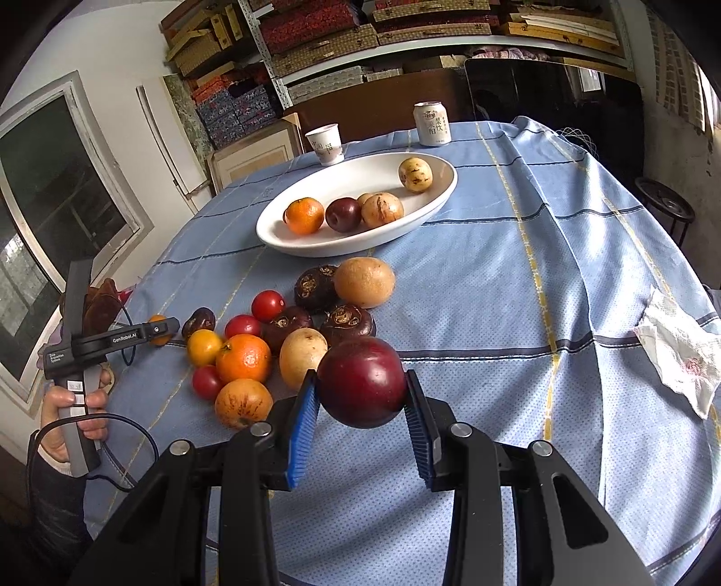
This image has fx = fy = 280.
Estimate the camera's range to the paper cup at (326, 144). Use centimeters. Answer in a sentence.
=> The distance from the camera to the paper cup at (326, 144) is 50.5 cm.
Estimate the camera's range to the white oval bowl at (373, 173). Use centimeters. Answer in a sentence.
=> The distance from the camera to the white oval bowl at (373, 173) is 39.6 cm.
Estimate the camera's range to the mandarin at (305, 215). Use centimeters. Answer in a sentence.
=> The distance from the camera to the mandarin at (305, 215) is 29.7 cm.
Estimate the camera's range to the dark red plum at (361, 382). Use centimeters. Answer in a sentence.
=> The distance from the camera to the dark red plum at (361, 382) is 10.1 cm.
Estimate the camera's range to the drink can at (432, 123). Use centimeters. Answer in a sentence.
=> The distance from the camera to the drink can at (432, 123) is 42.7 cm.
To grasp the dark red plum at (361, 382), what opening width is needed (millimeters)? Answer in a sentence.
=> The dark red plum at (361, 382) is roughly 35 mm across.
